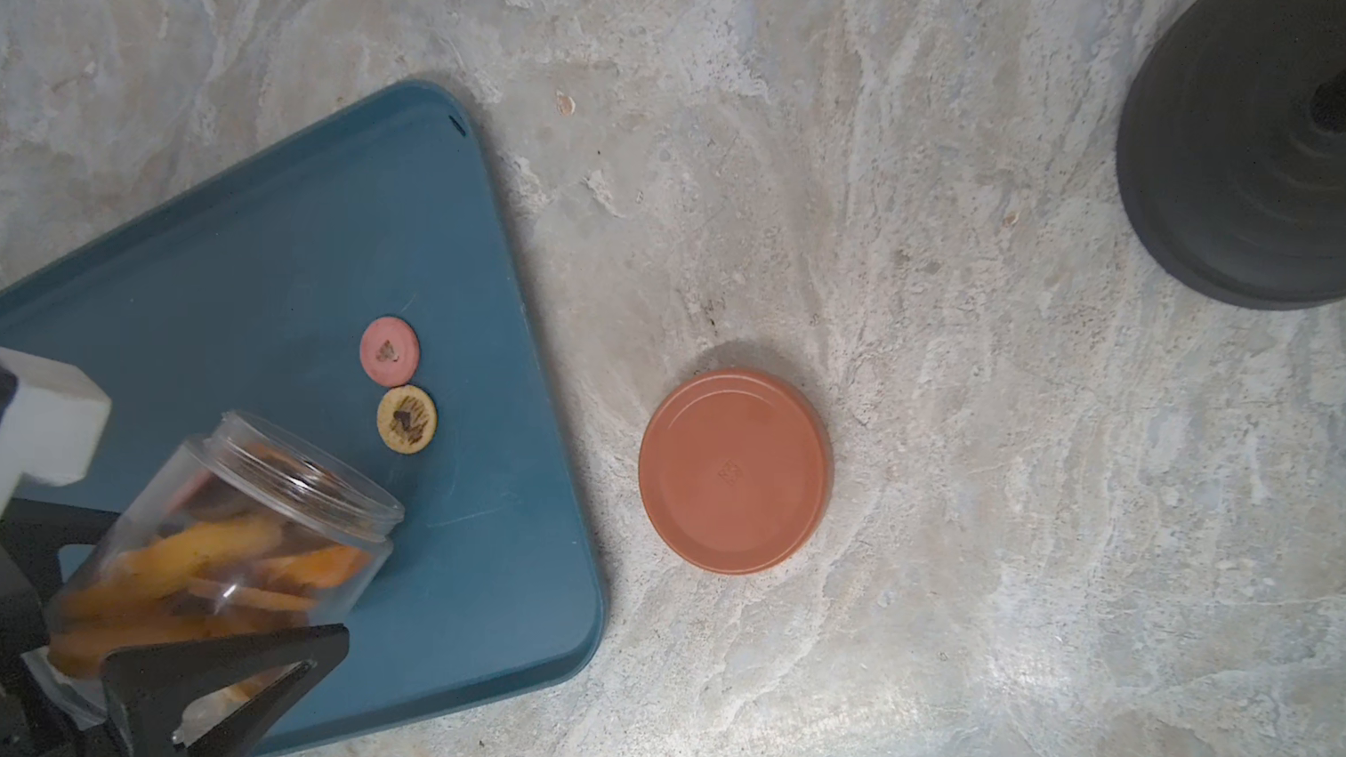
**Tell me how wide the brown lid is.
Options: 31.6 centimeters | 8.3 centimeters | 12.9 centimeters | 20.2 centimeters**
8.3 centimeters

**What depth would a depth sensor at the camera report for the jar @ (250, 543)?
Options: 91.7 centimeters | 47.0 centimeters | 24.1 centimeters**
24.1 centimeters

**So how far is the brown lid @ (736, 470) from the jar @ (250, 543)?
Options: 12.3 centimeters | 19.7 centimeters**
19.7 centimeters

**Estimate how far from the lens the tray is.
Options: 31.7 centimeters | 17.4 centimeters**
31.7 centimeters

